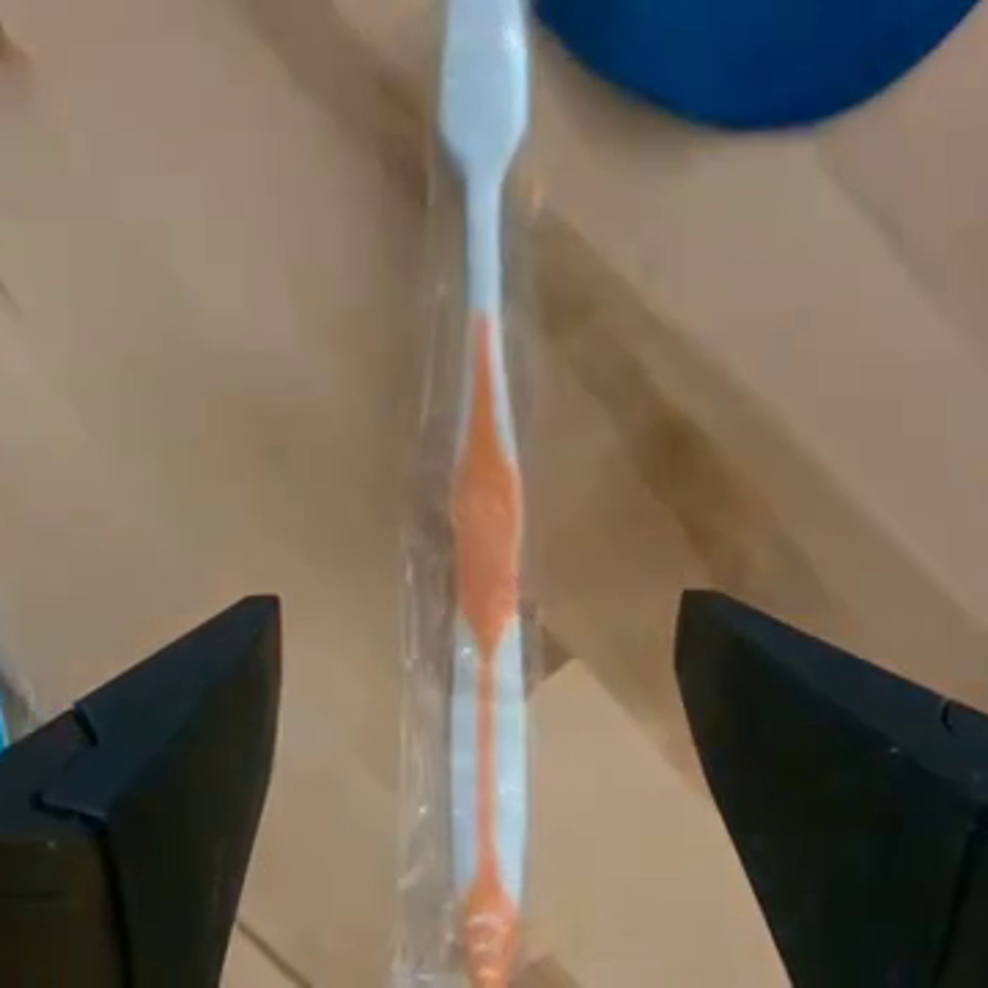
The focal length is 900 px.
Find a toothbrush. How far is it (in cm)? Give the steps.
Location: (484, 100)
Endpoints: (454, 494), (522, 494)
Apparent size = 522 - 454 = 68 px
True size ≈ 1.2 cm
Distance from the camera = focal length × true size / apparent size = 900 × 1.2 / 68 = 15.9 cm
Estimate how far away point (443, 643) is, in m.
0.165
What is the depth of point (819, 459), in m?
0.158
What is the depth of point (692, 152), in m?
0.149
